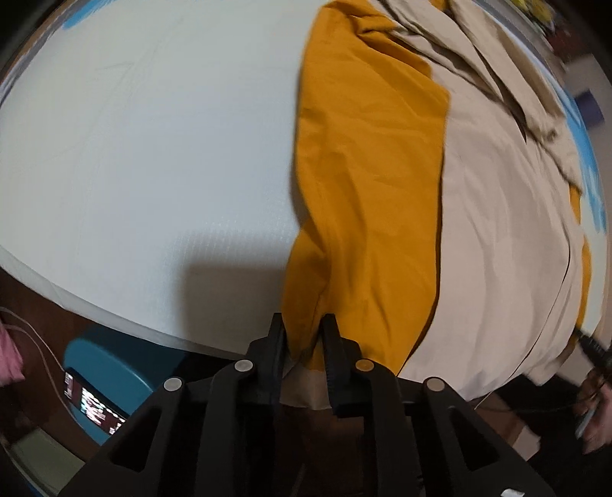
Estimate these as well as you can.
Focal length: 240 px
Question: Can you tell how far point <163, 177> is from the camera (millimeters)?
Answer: 123

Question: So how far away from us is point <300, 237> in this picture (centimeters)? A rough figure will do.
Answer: 13

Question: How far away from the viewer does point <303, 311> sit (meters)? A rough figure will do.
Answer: 0.12

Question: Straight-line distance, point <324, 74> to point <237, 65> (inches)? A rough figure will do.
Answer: 3

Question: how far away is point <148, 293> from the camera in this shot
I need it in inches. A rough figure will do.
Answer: 5

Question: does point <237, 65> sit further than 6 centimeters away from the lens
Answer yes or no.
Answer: yes

